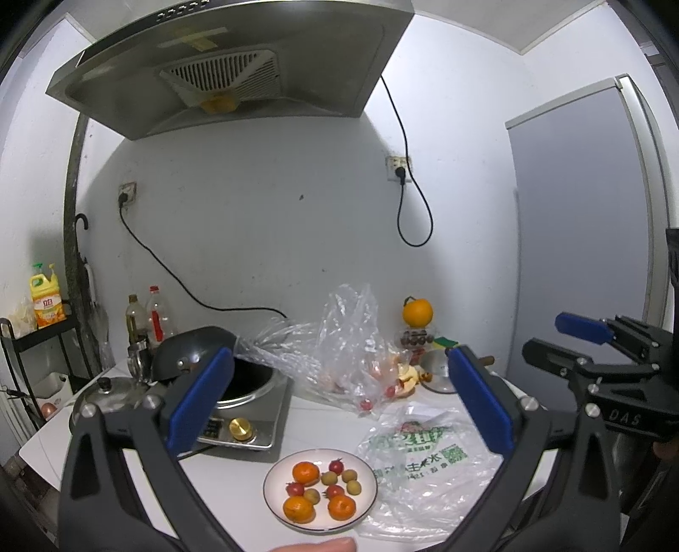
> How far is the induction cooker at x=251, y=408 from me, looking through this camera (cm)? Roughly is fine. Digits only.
44
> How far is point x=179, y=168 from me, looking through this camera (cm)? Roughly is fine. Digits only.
73
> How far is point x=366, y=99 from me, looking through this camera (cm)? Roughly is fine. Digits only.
65
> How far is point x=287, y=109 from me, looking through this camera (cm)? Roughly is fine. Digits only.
74
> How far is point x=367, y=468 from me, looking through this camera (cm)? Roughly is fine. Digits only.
34
